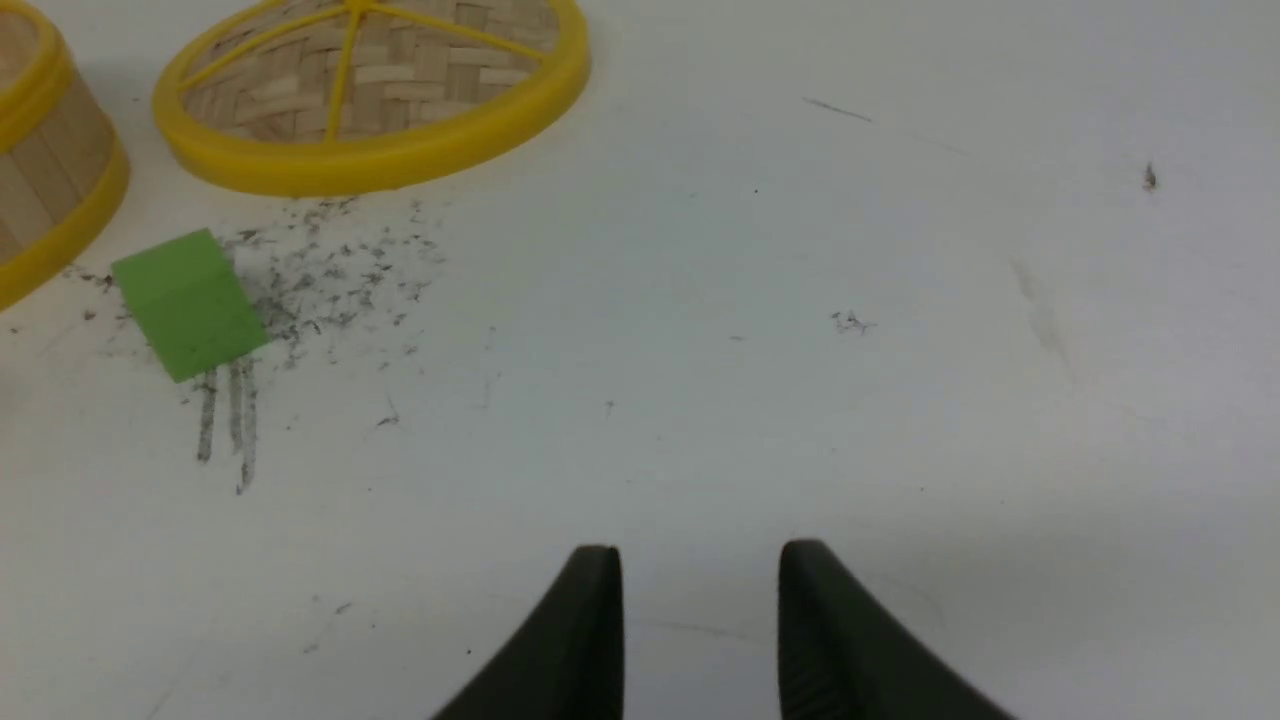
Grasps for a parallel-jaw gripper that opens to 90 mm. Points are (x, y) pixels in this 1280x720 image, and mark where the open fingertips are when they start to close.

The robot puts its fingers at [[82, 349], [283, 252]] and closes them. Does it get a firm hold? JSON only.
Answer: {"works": true}

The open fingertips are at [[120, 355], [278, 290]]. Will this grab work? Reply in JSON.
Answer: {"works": true}

